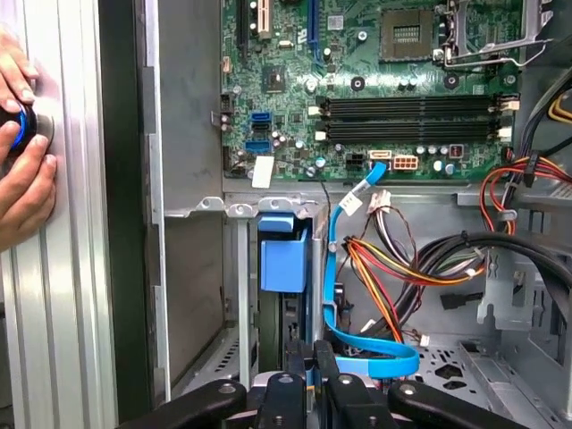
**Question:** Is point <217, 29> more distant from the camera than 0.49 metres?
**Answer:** no

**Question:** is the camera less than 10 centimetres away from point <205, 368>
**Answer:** no

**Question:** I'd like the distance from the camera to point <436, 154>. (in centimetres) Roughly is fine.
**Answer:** 29 centimetres

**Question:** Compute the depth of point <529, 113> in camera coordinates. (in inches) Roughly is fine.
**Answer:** 11 inches

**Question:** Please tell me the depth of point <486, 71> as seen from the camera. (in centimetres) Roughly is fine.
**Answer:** 27 centimetres

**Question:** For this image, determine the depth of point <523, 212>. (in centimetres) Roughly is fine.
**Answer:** 27 centimetres

